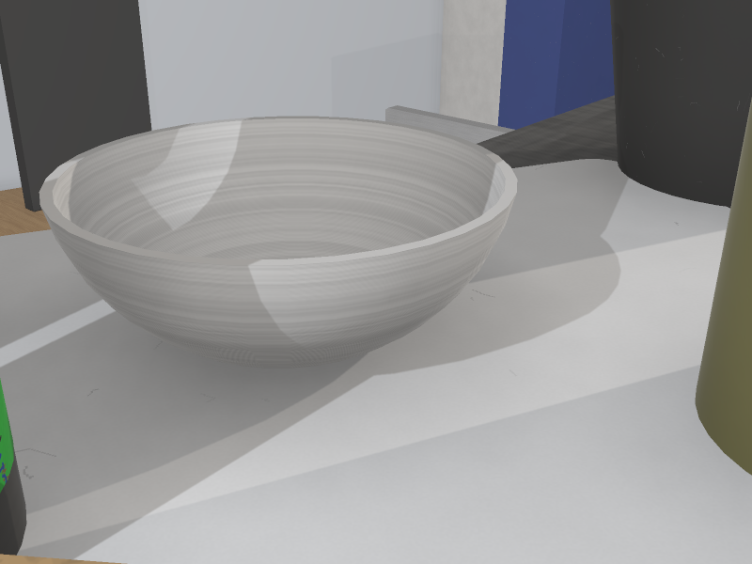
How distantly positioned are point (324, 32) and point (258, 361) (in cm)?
353.1

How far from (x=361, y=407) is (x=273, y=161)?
0.347 ft

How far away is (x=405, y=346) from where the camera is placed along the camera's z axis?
0.747 ft

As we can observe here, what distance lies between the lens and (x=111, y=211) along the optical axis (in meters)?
0.241

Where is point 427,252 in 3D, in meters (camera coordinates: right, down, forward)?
(0.011, -0.006, 0.180)

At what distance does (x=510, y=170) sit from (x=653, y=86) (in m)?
0.131

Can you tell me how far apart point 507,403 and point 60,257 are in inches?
6.26

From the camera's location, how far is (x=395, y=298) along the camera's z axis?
7.26 inches

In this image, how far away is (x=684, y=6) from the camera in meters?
0.302

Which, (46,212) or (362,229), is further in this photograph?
(362,229)

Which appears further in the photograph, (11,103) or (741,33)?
(11,103)

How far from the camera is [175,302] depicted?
0.179m

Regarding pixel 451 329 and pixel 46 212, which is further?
pixel 451 329

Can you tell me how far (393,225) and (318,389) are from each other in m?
0.074

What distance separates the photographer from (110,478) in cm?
17.6

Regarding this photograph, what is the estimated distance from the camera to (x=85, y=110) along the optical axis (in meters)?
2.900

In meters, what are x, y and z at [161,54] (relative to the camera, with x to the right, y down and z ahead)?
(-0.803, -0.853, 3.212)

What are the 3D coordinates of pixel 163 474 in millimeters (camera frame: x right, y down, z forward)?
(-44, 40, 178)

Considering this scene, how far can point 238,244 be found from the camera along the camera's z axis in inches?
10.51

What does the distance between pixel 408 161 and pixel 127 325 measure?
0.097m

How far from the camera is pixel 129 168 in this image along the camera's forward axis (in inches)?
9.87

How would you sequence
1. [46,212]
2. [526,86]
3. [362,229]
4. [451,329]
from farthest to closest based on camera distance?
[526,86] > [362,229] > [451,329] > [46,212]

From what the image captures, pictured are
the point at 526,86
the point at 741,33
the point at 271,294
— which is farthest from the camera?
the point at 526,86
